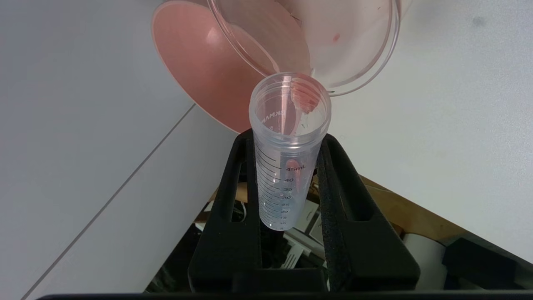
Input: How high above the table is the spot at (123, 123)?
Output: About 13.1 centimeters
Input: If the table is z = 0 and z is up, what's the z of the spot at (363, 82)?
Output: About 0.0 centimeters
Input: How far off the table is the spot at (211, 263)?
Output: About 19.1 centimeters
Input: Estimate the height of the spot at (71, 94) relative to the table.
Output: About 14.9 centimeters
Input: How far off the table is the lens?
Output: About 18.7 centimeters
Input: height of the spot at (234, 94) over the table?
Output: About 4.6 centimeters
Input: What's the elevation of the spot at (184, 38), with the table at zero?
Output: About 5.1 centimeters
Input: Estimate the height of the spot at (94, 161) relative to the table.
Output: About 18.6 centimeters
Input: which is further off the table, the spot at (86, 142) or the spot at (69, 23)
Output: The spot at (86, 142)
